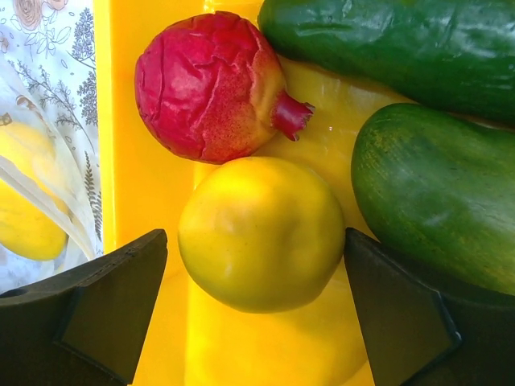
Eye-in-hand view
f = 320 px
Question: Tell me which of the cucumber at (433, 172) and the red fruit at (213, 100) sits nearer to the lens.
Answer: The cucumber.

Question: Check whether the width of the red fruit at (213, 100) is under 5 inches.
Answer: Yep.

